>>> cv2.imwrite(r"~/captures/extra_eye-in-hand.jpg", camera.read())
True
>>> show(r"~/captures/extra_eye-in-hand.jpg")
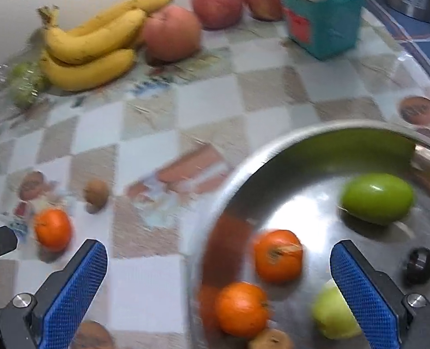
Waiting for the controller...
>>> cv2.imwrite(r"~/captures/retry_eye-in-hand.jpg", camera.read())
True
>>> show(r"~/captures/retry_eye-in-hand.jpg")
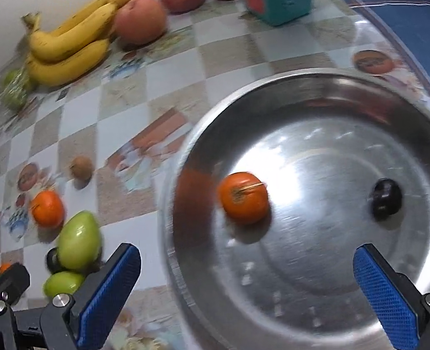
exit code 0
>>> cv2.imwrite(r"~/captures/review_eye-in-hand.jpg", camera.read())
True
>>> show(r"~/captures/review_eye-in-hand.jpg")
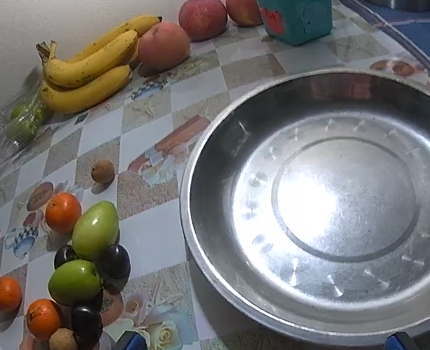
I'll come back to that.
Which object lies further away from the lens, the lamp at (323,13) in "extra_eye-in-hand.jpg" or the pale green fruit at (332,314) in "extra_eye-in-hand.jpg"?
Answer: the lamp
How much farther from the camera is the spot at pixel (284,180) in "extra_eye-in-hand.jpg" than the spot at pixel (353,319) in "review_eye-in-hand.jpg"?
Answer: 5.2 centimeters
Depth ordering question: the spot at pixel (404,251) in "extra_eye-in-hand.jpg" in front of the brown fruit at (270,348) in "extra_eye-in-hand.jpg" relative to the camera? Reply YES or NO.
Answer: NO
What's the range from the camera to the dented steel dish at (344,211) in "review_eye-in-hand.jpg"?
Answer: 20.6 centimeters
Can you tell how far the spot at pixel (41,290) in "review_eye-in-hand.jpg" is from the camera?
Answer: 26.3 centimeters
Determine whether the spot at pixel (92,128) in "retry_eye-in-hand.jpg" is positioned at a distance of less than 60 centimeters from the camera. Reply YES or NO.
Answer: YES
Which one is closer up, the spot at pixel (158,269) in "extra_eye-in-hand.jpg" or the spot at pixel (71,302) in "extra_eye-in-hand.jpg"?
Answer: the spot at pixel (71,302) in "extra_eye-in-hand.jpg"
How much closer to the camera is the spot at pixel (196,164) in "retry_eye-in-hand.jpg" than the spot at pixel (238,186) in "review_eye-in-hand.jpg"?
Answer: 5.6 centimeters
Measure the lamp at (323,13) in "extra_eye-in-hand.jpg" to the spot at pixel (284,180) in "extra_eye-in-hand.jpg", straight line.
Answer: 16.9 centimeters
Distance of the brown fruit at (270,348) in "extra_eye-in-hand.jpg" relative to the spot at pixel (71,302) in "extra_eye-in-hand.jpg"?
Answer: 12.3 centimeters
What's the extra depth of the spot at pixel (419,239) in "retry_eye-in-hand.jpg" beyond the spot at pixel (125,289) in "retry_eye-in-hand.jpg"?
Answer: 4.8 centimeters
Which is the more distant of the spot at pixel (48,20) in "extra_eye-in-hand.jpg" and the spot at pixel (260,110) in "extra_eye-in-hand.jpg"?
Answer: the spot at pixel (48,20) in "extra_eye-in-hand.jpg"
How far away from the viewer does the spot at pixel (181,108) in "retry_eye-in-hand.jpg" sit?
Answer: 24.5 centimeters
